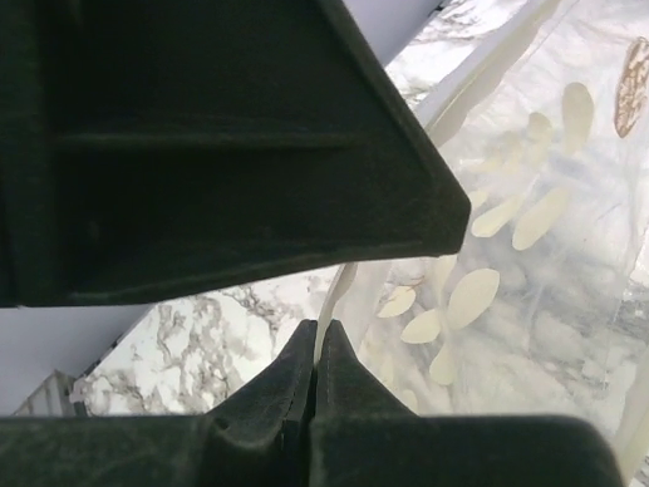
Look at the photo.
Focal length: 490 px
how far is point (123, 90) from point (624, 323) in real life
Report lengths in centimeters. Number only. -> 31.5
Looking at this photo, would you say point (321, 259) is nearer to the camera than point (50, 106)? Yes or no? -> no
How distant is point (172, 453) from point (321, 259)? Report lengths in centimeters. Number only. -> 6.3
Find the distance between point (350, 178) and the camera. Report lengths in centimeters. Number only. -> 9.1
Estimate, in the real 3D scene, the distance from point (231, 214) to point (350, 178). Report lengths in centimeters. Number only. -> 2.2
